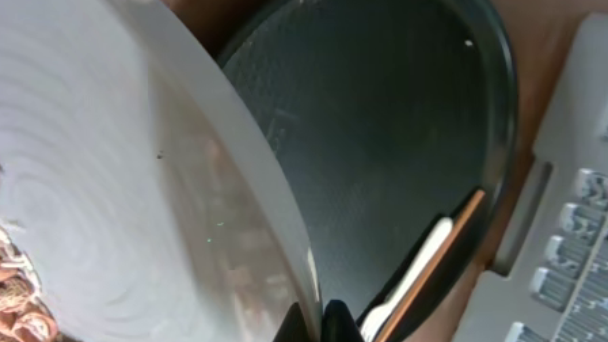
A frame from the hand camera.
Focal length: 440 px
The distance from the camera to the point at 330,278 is 37.2 centimeters.
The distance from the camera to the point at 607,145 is 44.4 centimeters.
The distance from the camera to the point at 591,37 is 46.3 centimeters.
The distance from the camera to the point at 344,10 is 28.6 centimeters.
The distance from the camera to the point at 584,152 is 46.0 centimeters.
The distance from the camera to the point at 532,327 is 48.4 centimeters.
